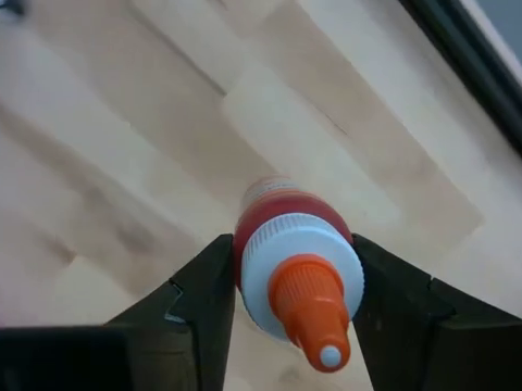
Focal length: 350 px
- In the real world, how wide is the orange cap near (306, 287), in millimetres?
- about 13 millimetres
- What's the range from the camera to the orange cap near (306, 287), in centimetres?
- about 7.2 centimetres
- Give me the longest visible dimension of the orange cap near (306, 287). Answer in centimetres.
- about 2.5 centimetres
